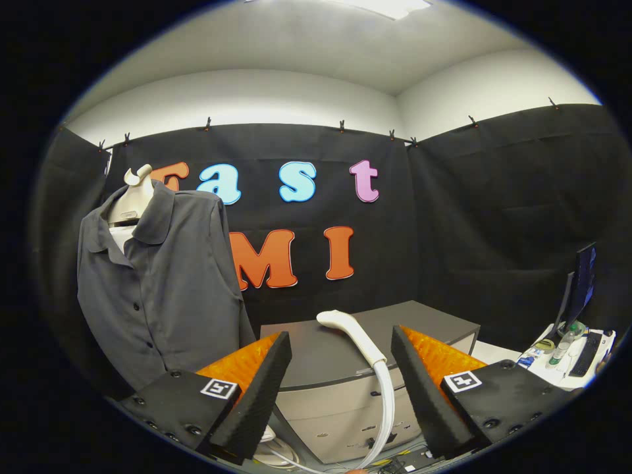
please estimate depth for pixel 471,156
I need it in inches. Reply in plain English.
The camera sees pixel 471,156 at a depth of 38.6 in.
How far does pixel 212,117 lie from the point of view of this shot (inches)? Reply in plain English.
Pixel 212,117 lies at roughly 43.0 in from the camera.
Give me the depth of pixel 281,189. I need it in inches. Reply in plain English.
Relative to the camera, pixel 281,189 sits at a depth of 44.9 in.
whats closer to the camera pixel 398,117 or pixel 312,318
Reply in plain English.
Of pixel 398,117 and pixel 312,318, the camera is closer to pixel 312,318.
